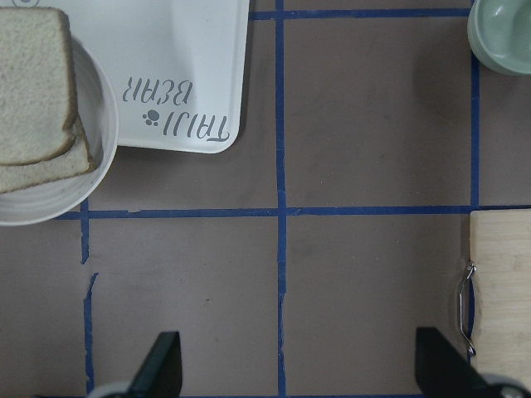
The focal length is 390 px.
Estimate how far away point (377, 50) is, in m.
0.465
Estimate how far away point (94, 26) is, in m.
0.465
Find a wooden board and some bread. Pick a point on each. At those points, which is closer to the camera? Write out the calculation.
Wooden board: at (500, 232), depth ≈ 45.9 cm
Bread: at (37, 83), depth ≈ 30.5 cm
Compare the depths: 30.5 < 45.9
Answer: bread
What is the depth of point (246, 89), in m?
0.469
